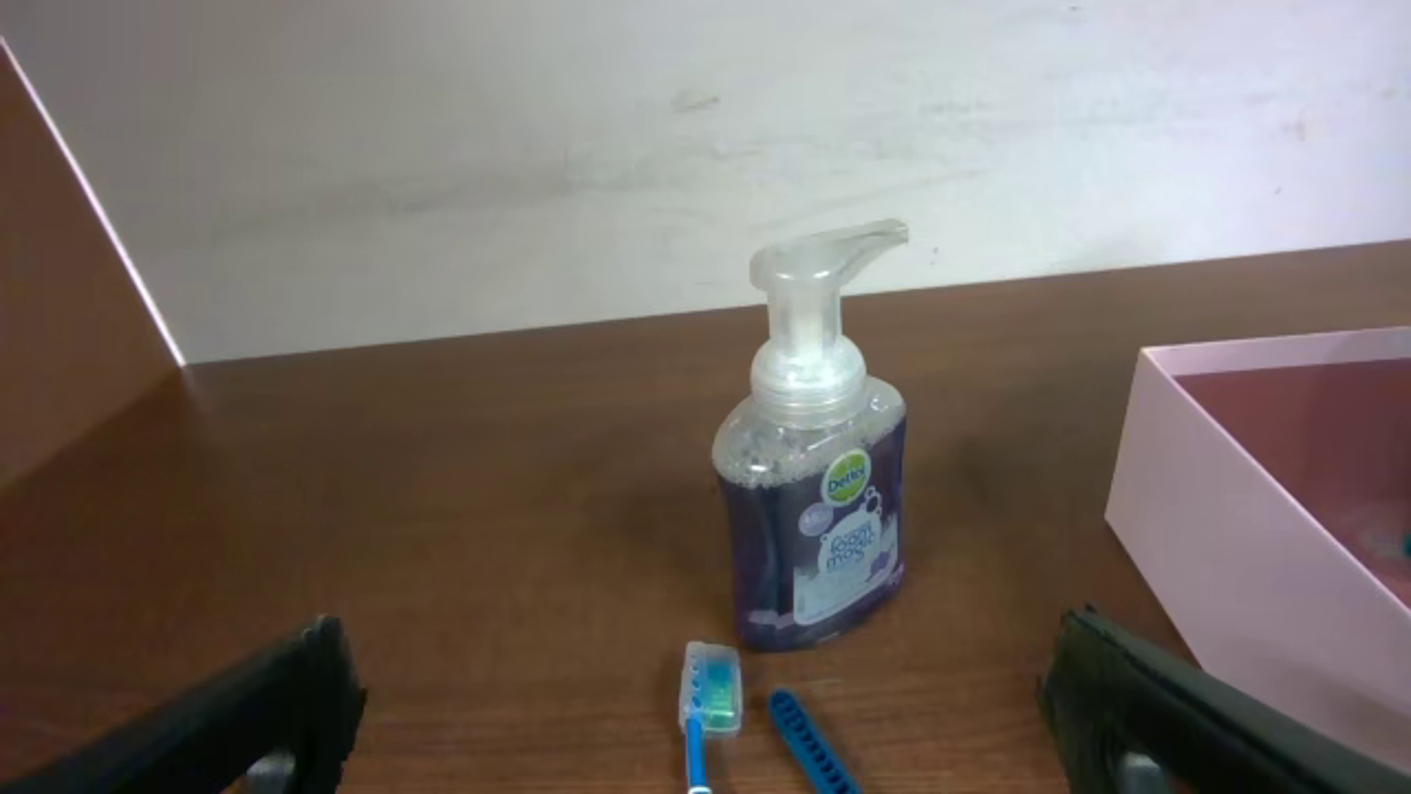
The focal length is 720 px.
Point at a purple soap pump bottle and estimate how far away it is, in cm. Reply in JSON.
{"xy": [805, 453], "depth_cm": 25.4}
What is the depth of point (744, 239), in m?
0.602
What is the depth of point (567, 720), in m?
0.287
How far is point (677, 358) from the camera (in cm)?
55.9
